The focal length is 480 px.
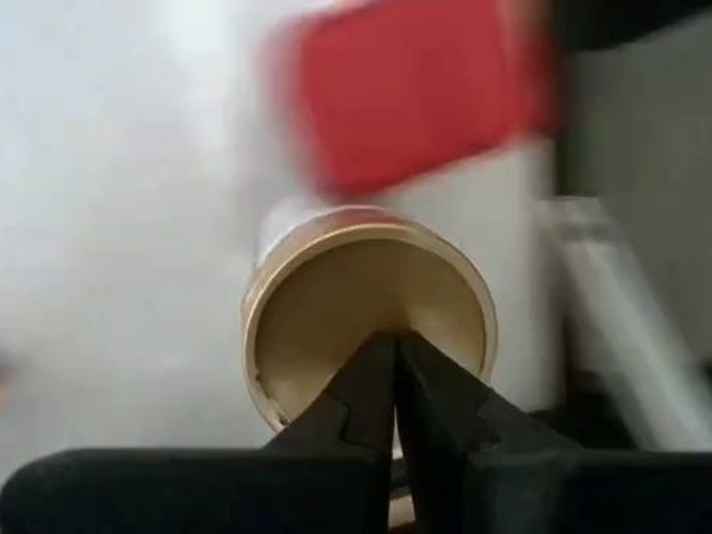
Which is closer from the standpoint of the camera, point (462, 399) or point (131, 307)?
point (462, 399)

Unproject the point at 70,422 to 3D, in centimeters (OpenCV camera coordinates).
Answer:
(-13.5, 7.3, 22.3)

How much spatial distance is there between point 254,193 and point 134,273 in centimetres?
6.4

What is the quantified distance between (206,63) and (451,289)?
14.6 centimetres

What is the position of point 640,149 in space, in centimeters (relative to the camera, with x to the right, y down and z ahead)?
(13.4, -5.6, 22.6)

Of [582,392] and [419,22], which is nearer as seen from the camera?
[419,22]

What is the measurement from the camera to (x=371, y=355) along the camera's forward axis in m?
0.090

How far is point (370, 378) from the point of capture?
78 mm

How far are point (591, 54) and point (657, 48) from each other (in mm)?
33

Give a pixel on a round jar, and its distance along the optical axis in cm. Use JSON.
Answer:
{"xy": [368, 321], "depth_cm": 10.4}

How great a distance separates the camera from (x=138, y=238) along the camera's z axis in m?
0.205

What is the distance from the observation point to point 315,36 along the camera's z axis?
0.179m

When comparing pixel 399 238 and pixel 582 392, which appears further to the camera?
pixel 582 392

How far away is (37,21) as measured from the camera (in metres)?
0.178

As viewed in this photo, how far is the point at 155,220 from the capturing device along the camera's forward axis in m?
0.204

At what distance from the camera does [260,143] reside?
0.202 metres

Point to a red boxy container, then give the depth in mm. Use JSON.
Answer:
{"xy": [411, 91], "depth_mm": 179}

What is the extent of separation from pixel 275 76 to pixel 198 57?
31 mm

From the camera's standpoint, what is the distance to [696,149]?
233mm
